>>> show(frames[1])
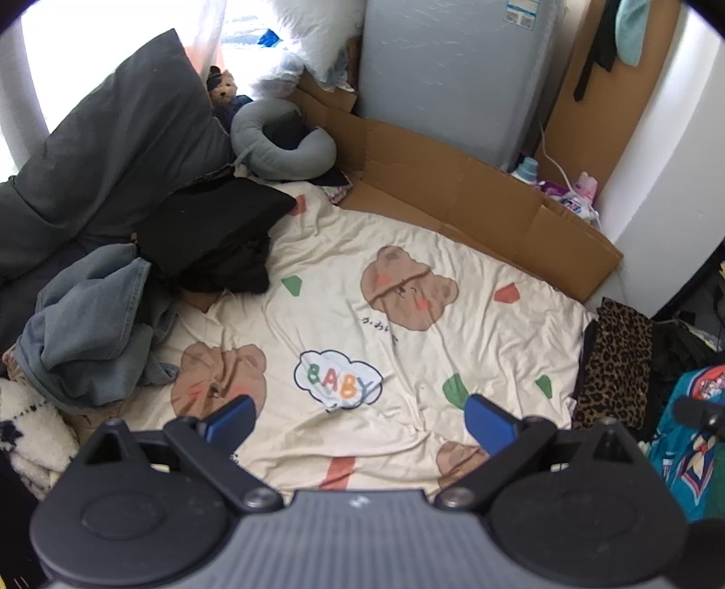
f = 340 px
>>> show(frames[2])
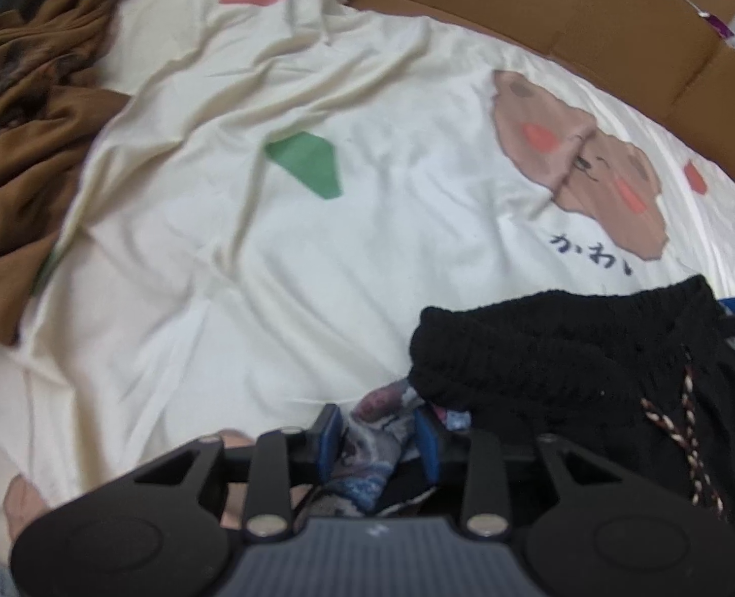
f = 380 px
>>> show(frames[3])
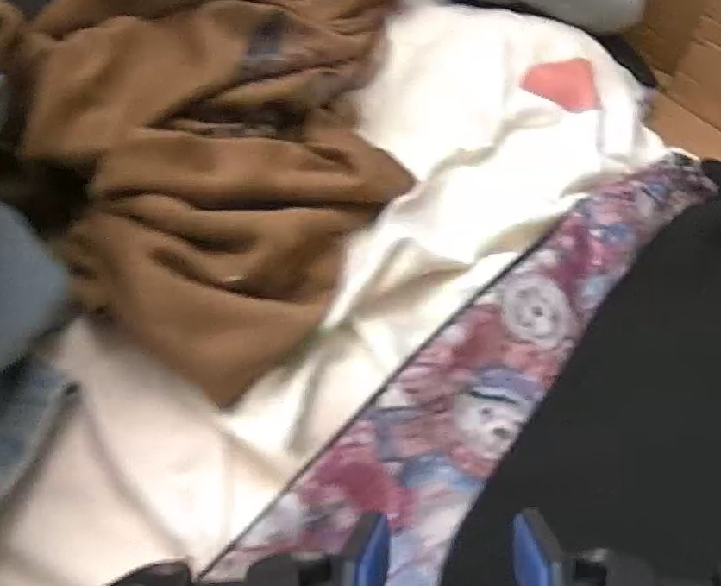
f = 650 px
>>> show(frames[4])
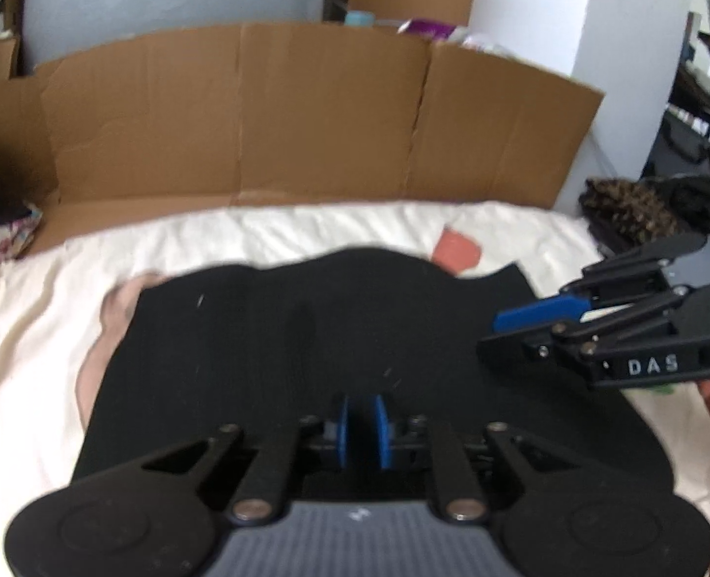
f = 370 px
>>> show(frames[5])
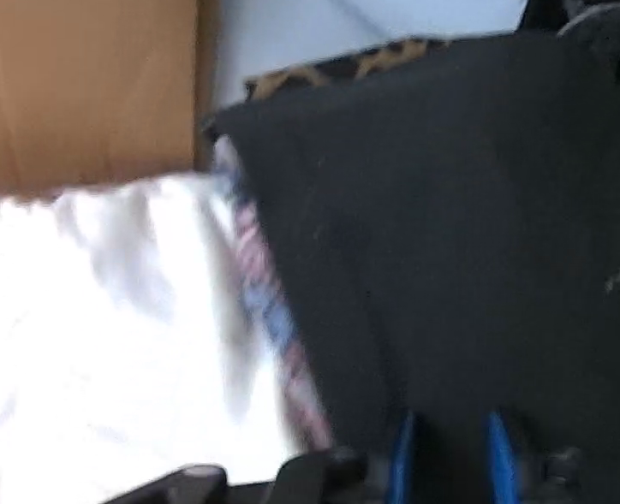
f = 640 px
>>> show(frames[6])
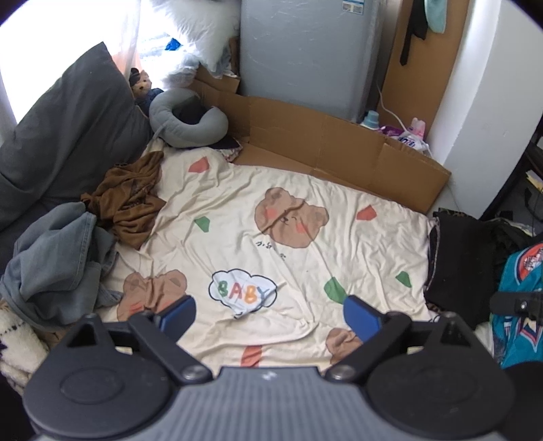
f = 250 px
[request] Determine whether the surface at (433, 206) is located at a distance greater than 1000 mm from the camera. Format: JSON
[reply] {"value": false}
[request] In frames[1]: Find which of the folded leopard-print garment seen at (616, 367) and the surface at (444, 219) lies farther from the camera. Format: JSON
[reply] {"value": "surface at (444, 219)"}
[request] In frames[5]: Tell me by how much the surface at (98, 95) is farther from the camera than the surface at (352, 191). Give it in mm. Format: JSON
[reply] {"value_mm": 118}
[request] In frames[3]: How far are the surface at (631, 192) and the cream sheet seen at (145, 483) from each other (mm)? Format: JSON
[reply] {"value_mm": 300}
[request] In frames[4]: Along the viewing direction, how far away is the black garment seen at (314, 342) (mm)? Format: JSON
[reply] {"value_mm": 191}
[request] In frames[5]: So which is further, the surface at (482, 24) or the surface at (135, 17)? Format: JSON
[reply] {"value": "surface at (482, 24)"}
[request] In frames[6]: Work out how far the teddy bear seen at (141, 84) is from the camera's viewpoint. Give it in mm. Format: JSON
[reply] {"value_mm": 687}
